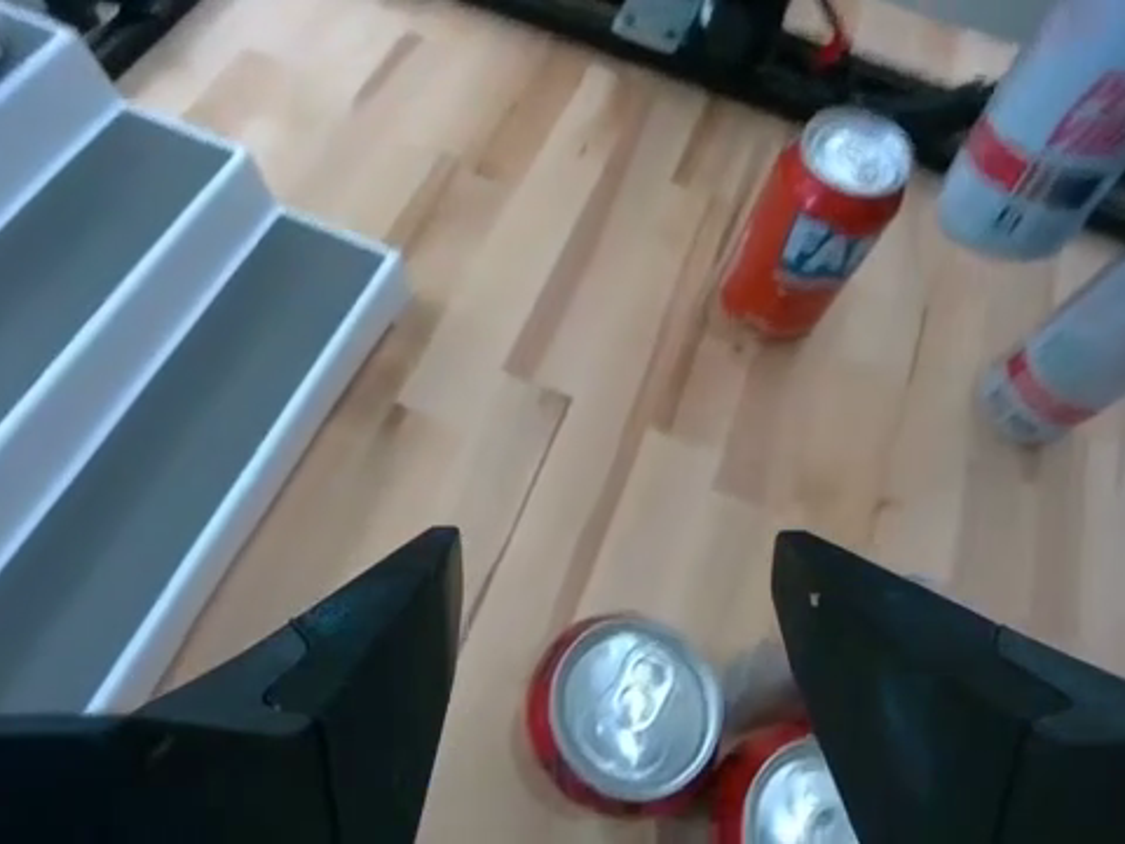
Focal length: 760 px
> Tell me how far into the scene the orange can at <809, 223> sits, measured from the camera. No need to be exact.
15 inches.
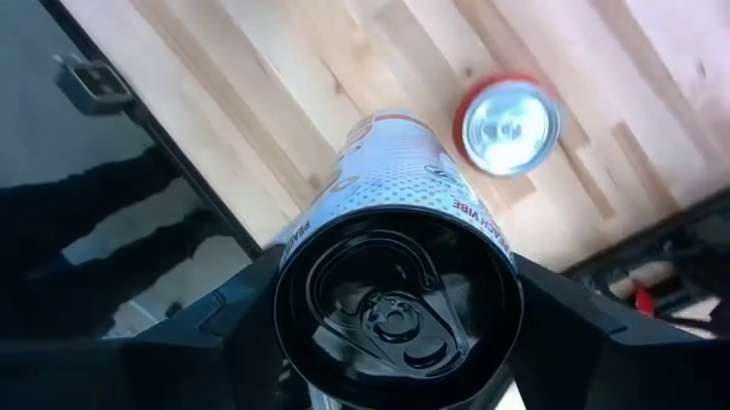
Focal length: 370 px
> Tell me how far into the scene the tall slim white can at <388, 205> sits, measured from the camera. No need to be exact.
3 inches.
